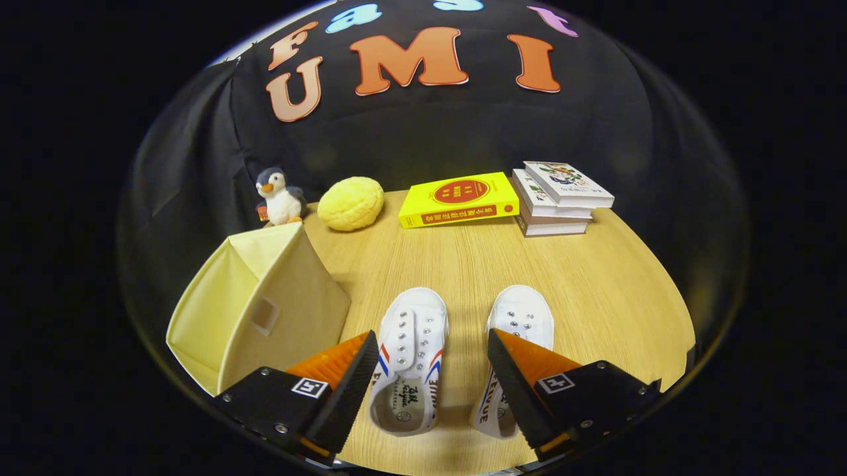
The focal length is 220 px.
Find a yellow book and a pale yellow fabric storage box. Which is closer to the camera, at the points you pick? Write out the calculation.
Yellow book: pixel (458, 199), depth ≈ 45.6 cm
Pale yellow fabric storage box: pixel (265, 307), depth ≈ 15.1 cm
Comparison: 15.1 < 45.6
Answer: pale yellow fabric storage box
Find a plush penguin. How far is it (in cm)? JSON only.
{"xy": [280, 196], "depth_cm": 51.0}
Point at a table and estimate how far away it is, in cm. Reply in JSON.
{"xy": [595, 277], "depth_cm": 28.6}
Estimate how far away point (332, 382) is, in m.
0.075
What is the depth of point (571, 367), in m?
0.076
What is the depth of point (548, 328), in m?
0.200
